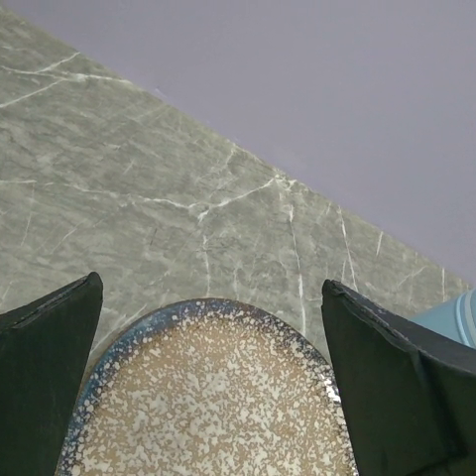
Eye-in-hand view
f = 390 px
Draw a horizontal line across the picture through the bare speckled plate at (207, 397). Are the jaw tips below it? no
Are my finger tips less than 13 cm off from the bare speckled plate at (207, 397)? no
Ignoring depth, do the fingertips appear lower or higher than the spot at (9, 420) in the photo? higher
